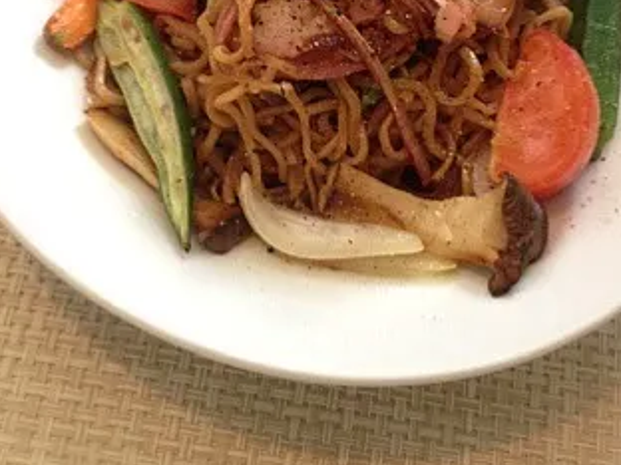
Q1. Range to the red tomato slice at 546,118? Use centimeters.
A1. 54.9

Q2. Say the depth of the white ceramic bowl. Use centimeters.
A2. 51.3

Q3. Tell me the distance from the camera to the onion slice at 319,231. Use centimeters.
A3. 53.5

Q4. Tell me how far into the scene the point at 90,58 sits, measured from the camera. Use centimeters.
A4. 56.7

